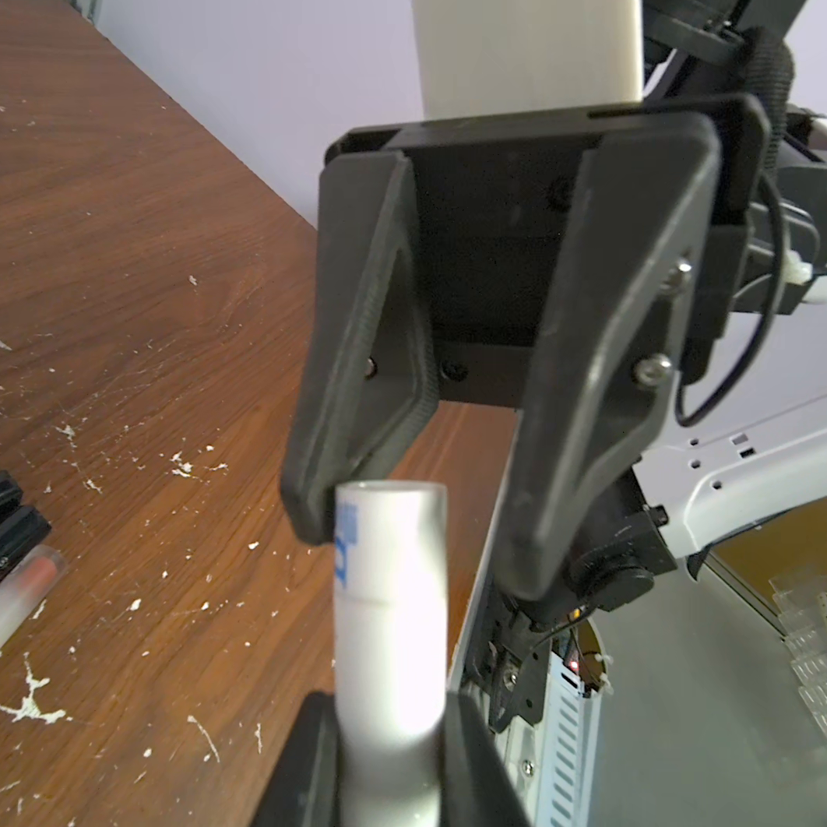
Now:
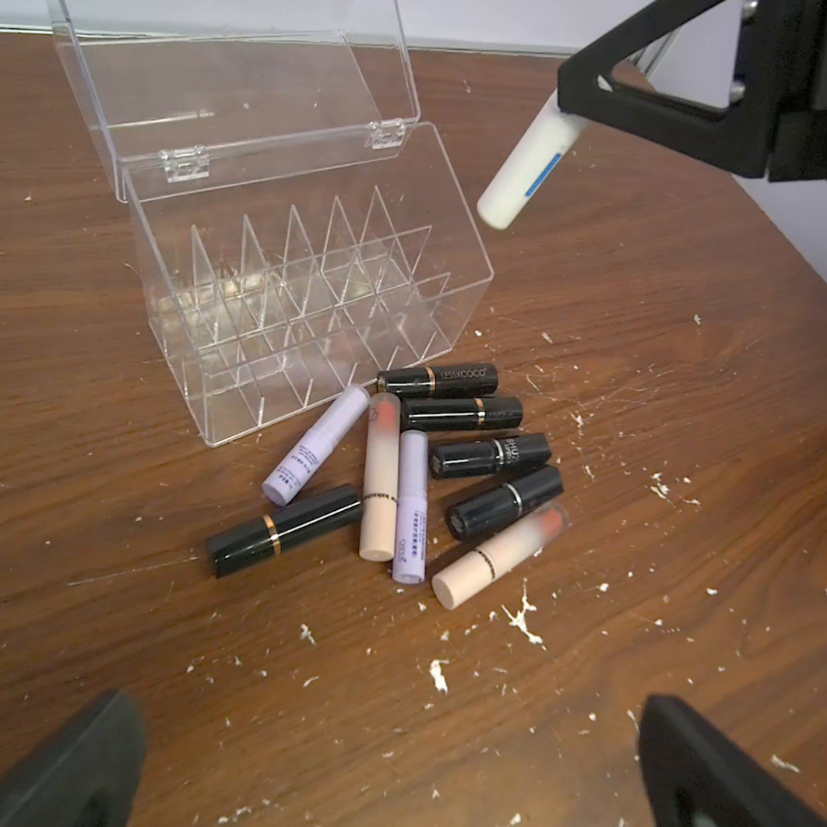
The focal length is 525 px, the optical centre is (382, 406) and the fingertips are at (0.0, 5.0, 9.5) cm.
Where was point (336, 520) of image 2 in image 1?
out of view
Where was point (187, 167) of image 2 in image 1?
out of view
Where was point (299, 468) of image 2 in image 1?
out of view
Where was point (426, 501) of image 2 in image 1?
out of view
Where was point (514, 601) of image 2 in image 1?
[14, 689]
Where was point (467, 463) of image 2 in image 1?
out of view
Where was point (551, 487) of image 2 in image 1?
[31, 532]
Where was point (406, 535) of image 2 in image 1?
out of view
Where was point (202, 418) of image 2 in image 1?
out of view
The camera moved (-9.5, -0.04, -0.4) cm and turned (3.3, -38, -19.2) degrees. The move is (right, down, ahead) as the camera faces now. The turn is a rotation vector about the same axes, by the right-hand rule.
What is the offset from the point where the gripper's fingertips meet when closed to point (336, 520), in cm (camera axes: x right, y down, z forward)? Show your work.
Same point in image 1: out of view, so can't triangulate
Depth ≈ 27.8 cm
Right of the camera ≈ -2.5 cm
Down from the camera ≈ 5.6 cm
Offset = (right, down, depth) − fingertips = (-2.5, 5.6, 27.8) − (0.0, 5.0, 9.5) = (-2.5, 0.6, 18.3) cm
Between the fingers? no
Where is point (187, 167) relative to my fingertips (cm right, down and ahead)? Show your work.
Same point in image 1: out of view, so can't triangulate
Depth ≈ 25.8 cm
Right of the camera ≈ -9.6 cm
Down from the camera ≈ -11.0 cm
Offset = (right, down, depth) − fingertips = (-9.6, -11.0, 25.8) − (0.0, 5.0, 9.5) = (-9.6, -16.0, 16.3) cm
Between the fingers? no
